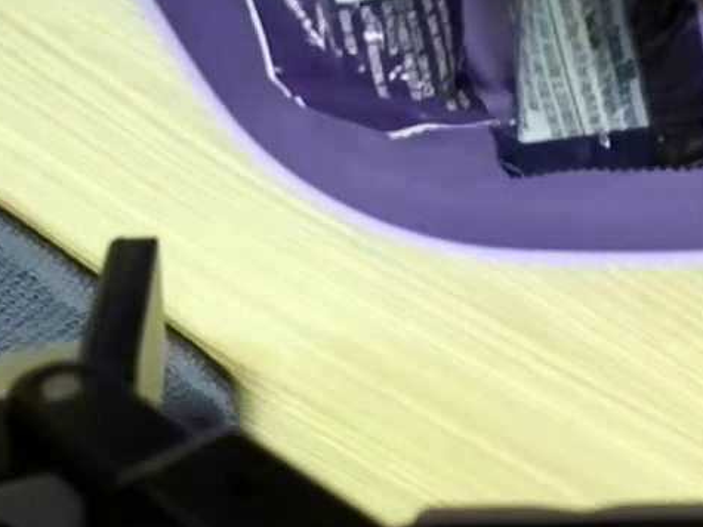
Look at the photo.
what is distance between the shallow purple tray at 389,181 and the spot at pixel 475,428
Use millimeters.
The distance is about 139 millimeters.
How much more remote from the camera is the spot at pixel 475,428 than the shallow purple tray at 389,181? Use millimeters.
116 millimeters more distance.
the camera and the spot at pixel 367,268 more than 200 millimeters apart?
yes
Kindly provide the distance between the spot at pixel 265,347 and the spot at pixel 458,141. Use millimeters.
Best guess: 131 millimeters.
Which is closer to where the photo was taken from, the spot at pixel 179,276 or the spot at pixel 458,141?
The spot at pixel 458,141 is the nearer one.
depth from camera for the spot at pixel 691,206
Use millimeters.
224 millimeters.
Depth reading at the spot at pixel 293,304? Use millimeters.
Depth: 328 millimeters.
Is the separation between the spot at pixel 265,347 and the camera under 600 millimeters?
yes
